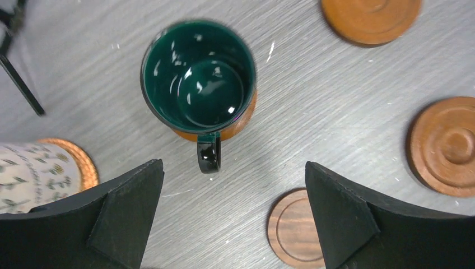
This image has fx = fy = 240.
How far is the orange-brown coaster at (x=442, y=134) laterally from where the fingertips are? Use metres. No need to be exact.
For the orange-brown coaster at (x=442, y=134): 0.23 meters to the right.
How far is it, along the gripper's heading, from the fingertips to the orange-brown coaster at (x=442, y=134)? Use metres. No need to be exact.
0.09 meters in the pointing direction.
